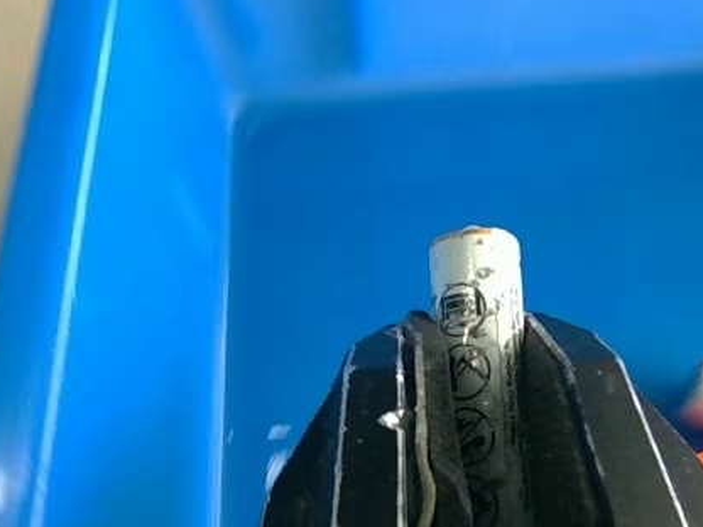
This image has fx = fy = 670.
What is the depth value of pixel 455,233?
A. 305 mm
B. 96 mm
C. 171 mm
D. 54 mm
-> B
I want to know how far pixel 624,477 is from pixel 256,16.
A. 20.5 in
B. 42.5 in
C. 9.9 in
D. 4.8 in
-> D
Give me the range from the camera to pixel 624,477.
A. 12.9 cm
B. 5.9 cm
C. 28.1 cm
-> B
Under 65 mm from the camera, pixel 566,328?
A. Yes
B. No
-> B
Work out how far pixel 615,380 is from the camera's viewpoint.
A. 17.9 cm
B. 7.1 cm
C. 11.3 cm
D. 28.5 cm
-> B
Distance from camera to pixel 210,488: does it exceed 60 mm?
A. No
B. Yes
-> B
